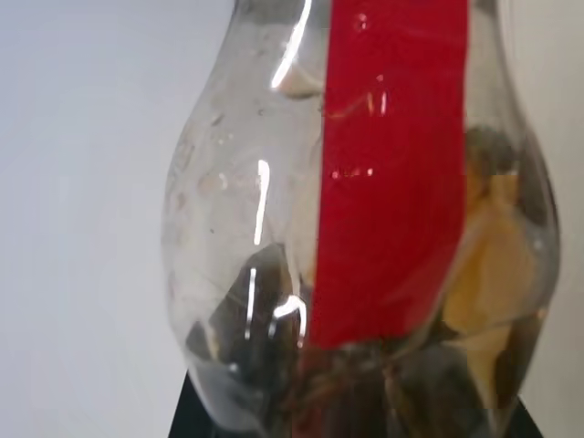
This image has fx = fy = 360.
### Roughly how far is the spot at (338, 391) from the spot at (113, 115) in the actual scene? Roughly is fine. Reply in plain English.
It comes to 406 mm.

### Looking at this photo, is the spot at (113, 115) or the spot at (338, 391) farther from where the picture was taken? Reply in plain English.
The spot at (113, 115) is farther.

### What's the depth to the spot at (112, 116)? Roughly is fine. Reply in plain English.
Depth: 388 mm.

